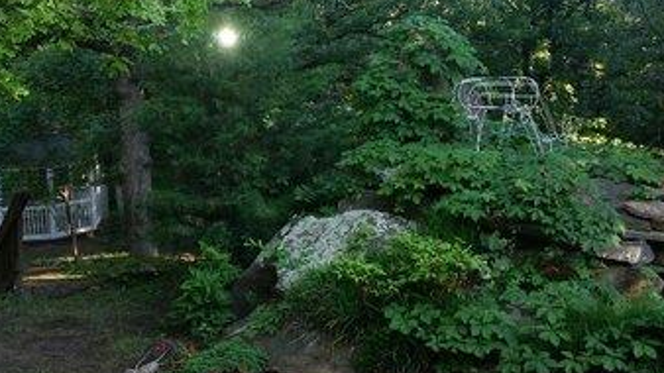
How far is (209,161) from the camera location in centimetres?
517

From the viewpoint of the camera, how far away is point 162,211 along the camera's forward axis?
5.29m

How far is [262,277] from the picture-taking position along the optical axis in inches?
184

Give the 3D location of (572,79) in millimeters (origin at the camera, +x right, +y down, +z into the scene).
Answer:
(1854, -836, 6106)

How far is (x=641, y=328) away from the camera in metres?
3.33

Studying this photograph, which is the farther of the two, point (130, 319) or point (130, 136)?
point (130, 136)

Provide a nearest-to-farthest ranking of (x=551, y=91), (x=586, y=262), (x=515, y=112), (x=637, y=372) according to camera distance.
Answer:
(x=637, y=372) → (x=586, y=262) → (x=515, y=112) → (x=551, y=91)

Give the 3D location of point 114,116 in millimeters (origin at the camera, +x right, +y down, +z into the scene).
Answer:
(-2058, -657, 7128)

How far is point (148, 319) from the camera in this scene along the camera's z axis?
5.18 meters

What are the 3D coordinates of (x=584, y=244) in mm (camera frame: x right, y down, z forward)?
(1266, 286, 4053)

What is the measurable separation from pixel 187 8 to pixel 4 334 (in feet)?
9.04

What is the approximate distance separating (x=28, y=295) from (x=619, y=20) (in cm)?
504

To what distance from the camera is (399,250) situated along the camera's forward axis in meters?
3.81

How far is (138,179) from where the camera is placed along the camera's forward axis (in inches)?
261

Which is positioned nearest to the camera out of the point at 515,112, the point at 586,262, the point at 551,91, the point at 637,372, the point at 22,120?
the point at 637,372

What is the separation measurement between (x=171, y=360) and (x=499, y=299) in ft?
5.68

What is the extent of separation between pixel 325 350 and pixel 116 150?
398 centimetres

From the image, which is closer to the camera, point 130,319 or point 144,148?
point 130,319

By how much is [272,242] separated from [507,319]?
167 cm

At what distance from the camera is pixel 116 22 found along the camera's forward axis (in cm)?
329

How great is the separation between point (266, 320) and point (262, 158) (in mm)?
1342

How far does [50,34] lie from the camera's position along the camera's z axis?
11.0 ft

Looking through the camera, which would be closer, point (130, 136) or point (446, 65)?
point (446, 65)
